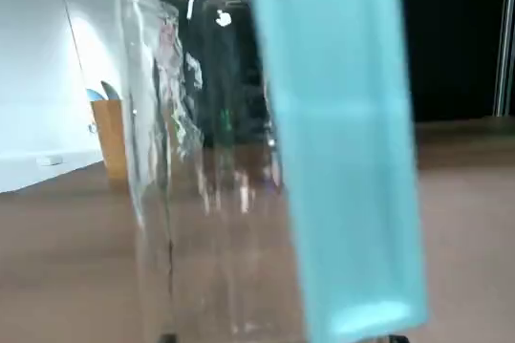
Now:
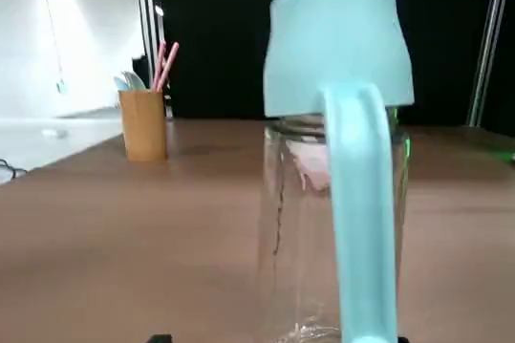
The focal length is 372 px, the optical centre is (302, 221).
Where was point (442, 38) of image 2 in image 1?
[457, 23]
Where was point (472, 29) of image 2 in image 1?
[490, 9]
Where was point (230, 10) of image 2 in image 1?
hidden
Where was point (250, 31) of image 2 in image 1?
hidden
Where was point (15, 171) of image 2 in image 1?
out of view
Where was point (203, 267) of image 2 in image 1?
[124, 291]
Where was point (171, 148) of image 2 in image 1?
hidden
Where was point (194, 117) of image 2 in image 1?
hidden
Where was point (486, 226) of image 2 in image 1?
out of view
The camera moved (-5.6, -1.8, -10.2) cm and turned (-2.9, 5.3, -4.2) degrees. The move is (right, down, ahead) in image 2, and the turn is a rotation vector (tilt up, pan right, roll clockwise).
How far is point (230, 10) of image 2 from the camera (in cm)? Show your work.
Same point in image 1: hidden, so can't triangulate
Estimated depth ≈ 118.4 cm
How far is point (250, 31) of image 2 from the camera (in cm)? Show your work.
Same point in image 1: hidden, so can't triangulate
Estimated depth ≈ 120.8 cm
